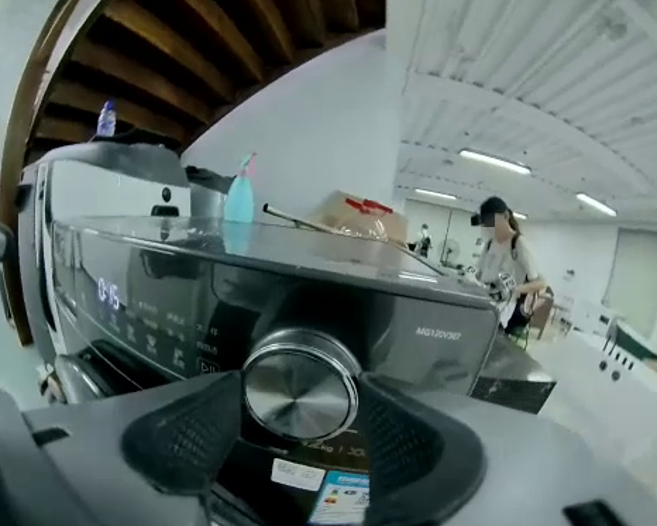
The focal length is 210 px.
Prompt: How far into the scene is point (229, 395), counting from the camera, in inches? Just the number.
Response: 2.9

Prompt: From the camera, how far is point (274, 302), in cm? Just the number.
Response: 11.0

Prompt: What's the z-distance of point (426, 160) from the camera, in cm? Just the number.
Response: 412.2

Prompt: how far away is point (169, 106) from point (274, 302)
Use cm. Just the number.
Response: 190.2

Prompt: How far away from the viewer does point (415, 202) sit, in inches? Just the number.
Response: 255.4

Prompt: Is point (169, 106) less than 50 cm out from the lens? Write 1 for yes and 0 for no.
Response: 0

